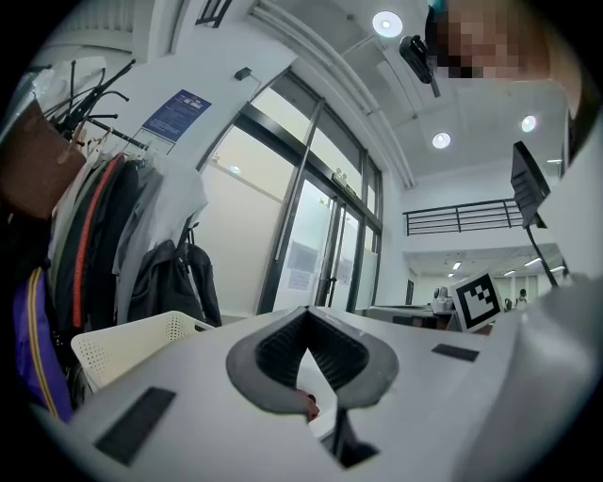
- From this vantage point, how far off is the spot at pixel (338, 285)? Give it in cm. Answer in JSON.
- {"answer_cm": 206}
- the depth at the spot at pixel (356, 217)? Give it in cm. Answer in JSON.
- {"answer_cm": 255}
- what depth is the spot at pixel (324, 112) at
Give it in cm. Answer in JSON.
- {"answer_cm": 227}
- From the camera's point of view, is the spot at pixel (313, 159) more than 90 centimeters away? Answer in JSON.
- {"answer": true}
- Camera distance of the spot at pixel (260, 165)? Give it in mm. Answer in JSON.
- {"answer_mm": 1393}
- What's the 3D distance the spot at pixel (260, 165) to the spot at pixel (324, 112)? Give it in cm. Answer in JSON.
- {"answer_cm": 211}
